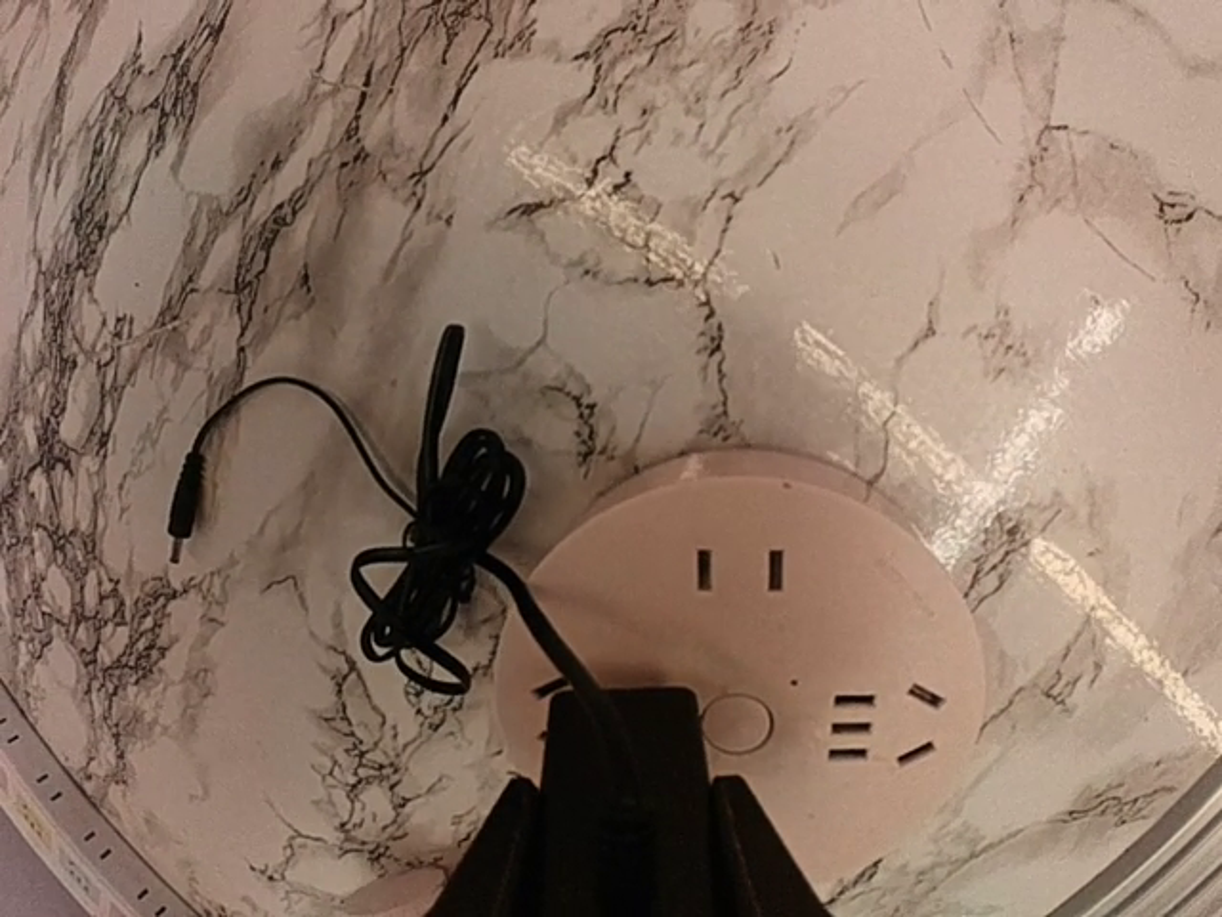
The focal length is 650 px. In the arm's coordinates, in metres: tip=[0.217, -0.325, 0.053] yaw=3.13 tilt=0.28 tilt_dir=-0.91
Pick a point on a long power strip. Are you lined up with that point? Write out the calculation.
Long power strip: pixel (142, 893)
Spot straight below the gripper: (672, 645)
Offset right in the picture: about -0.268 m
Offset up in the picture: about -0.183 m
Picture right, in the arm's axes = (cos(yaw), sin(yaw)) = (cos(3.13), sin(3.13)) = (-1.000, 0.012)
Picture up, in the arm's axes = (-sin(yaw), cos(yaw)) = (-0.012, -1.000)
Move = offset right * picture right + offset up * picture up = -0.268 * (-1.000, 0.012) + (-0.183) * (-0.012, -1.000) = (0.270, 0.180) m
New position = tip + move = (0.217, -0.325) + (0.270, 0.180) = (0.487, -0.145) m
Distance to move = sqrt(0.270^2 + 0.180^2) = 0.324 m
Lined up (within 0.02 m)? 0.324 >= 0.02, so no
